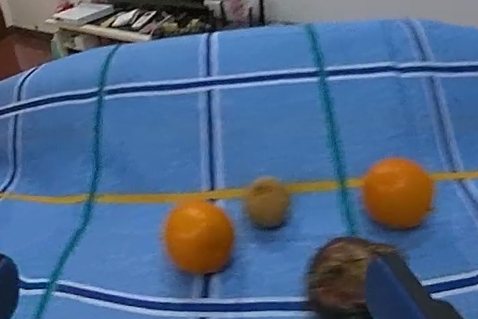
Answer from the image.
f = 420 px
Q: With the gripper fingers opening to 1 cm, is the smaller orange fruit seen at (196, 227) narrow enough to fit between them?
A: no
Q: Is the small greenish-brown fruit seen at (268, 196) found to the left or right of the smaller orange fruit seen at (196, 227) in this wrist-cam image?
A: right
Q: The small greenish-brown fruit seen at (268, 196) narrower than 4 cm?
A: yes
